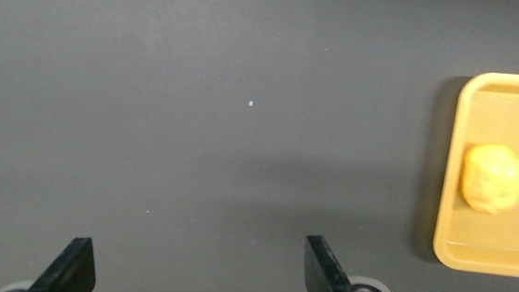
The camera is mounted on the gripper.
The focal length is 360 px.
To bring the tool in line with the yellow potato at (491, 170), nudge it right.
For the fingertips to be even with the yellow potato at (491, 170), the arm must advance 27 cm.
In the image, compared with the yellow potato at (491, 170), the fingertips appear lower.
